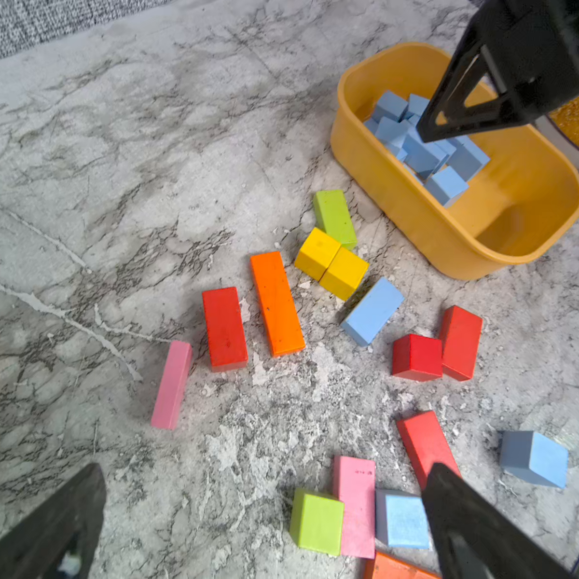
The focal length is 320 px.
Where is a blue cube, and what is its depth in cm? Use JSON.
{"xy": [533, 457], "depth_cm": 24.6}
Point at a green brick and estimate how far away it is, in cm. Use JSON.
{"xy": [317, 513], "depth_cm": 21.6}
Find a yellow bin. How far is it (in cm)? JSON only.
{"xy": [523, 201], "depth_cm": 35.1}
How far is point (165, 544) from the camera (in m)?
0.23
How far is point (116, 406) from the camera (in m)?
0.25
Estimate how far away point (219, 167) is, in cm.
33.8
